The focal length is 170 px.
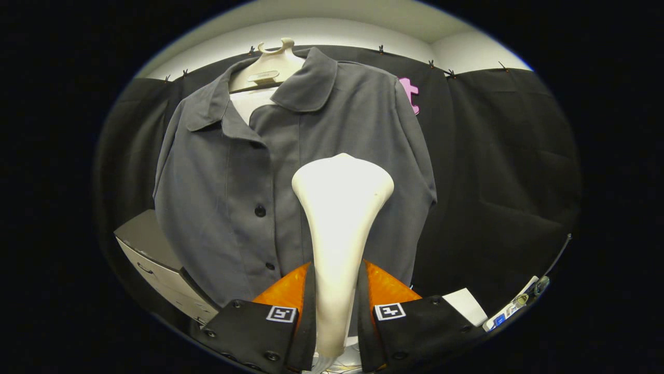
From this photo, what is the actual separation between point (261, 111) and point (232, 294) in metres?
0.40

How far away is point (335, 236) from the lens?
5.19 inches

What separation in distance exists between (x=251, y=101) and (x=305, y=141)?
4.59 inches

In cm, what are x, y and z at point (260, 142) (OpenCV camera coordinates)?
(-9.6, -7.4, 18.9)

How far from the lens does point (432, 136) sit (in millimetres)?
971

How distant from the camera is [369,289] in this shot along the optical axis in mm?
90

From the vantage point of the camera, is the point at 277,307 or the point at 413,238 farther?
the point at 413,238

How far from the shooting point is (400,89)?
0.686ft

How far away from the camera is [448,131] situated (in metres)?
0.96

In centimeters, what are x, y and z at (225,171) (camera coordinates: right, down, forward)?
(-16.1, -3.7, 20.6)

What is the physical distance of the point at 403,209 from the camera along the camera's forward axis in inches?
8.52

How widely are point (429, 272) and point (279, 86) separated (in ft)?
4.84

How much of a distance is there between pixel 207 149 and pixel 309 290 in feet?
0.84

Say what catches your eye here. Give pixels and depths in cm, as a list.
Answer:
- soft shirt (233,171): 20.7 cm

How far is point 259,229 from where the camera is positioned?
0.22 m

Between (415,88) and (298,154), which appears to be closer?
(298,154)

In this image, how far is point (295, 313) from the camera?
0.205 feet

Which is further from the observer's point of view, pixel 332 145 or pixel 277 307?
pixel 332 145
